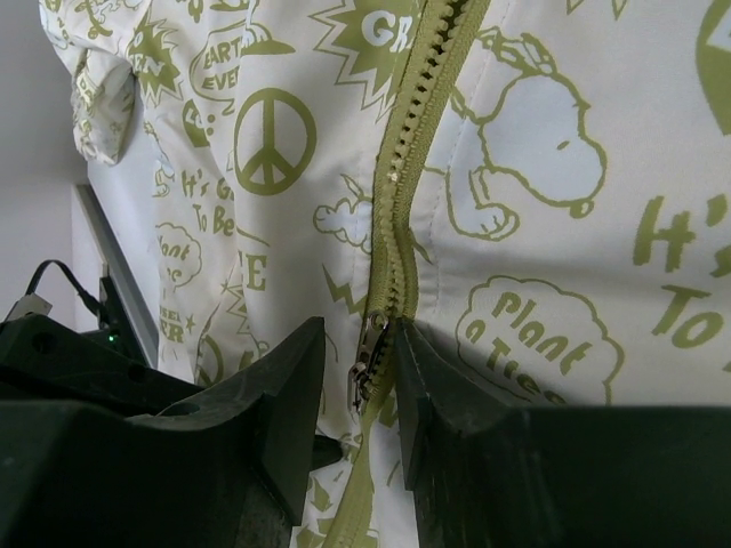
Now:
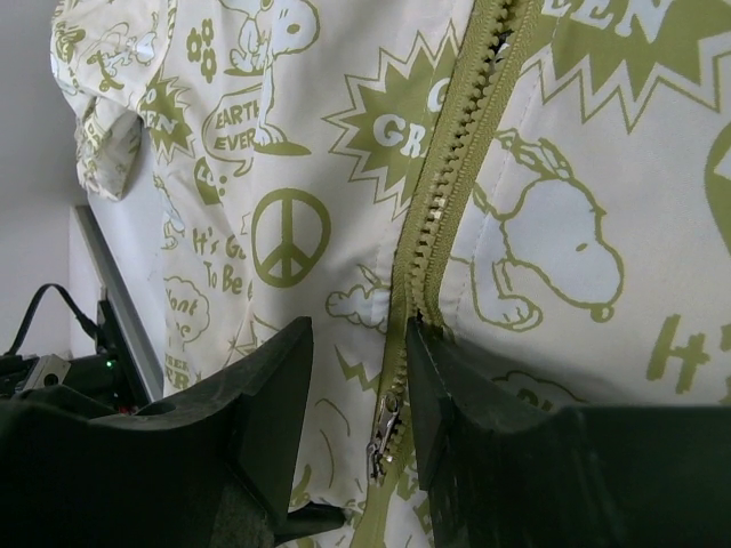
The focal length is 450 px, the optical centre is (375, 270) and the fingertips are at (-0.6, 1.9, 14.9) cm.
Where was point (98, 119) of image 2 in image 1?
[90, 73]
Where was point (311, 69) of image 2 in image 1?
out of view
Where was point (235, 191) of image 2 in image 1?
[224, 129]
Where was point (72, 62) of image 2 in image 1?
[60, 11]
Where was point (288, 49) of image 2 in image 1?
out of view
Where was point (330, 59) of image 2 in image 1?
out of view
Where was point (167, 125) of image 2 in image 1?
[154, 67]
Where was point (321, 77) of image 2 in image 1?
out of view
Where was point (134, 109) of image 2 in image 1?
[122, 55]
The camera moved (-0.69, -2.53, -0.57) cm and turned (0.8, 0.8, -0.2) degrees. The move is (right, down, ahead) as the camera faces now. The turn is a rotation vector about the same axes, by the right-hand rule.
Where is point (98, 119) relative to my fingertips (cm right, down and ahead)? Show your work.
Same point in image 1: (90, 73)
Lens distortion: small
Without the rotation = (90, 73) rotated by (-0.8, -0.8, 0.2) degrees = (84, 78)
Disparity in y = 78 - 119 = -41 px
Pixels from centre = 78 - 270 = -192 px
Depth = (focal length × move down - pixels from centre × move ahead) / disparity = (450 × (-2.53) - (-192) × (-0.57)) / (-41) = (-1138.5 - 109.44) / (-41) = -1247.94 / (-41) = 30.4 cm
Right of the camera ≈ -18.9 cm
Down from the camera ≈ -10.4 cm
From the fingertips = (right, down, depth) - fingertips = (-18.9, -10.4, 30.4) - (-0.6, 1.9, 14.9) = (-18.3, -12.3, 15.5) cm
Is that point where the fingertips would close? no
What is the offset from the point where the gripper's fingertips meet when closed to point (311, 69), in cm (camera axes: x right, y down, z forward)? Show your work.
Same point in image 1: out of view, so can't triangulate
Depth by eye ≈ 13.9 cm
Right of the camera = (x - centre x) × depth / focal length = (311 - 375) × 13.9 / 450 = -2.0 cm
Down from the camera = (y - centre y) × depth / focal length = (69 - 270) × 13.9 / 450 = -6.2 cm
From the fingertips = (right, down, depth) - fingertips = (-2.0, -6.2, 13.9) - (-0.6, 1.9, 14.9) = (-1.4, -8.1, -1.0) cm
Is that point where the fingertips would close? no
